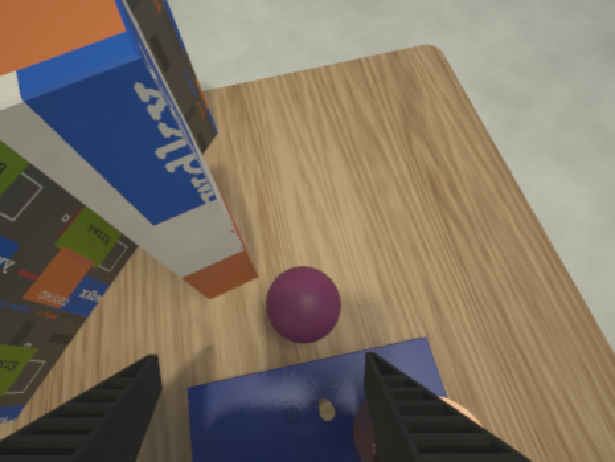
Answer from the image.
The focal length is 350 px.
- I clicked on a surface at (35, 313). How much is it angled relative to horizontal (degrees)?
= 90
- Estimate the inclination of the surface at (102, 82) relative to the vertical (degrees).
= 0
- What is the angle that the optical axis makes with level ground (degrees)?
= 67
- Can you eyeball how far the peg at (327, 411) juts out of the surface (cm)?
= 3.6
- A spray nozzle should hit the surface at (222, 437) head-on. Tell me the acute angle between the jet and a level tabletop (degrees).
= 90
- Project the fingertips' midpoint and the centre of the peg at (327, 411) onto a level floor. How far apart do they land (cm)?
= 2.7
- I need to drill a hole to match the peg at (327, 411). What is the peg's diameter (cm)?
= 0.6
